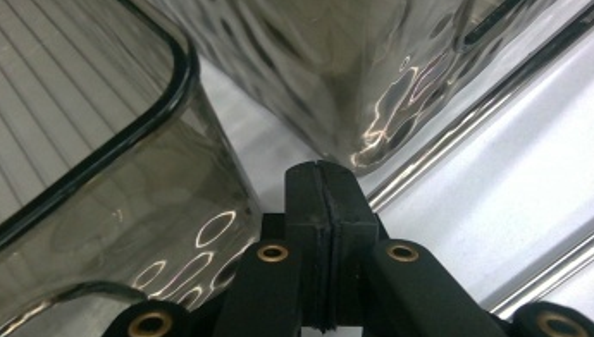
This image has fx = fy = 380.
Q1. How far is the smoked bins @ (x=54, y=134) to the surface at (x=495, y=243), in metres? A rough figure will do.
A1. 0.16 m

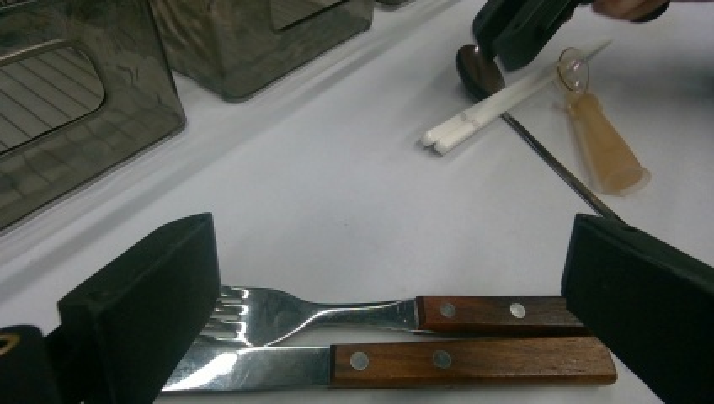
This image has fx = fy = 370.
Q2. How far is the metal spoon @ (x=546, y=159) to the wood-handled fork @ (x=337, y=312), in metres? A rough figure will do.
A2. 0.15 m

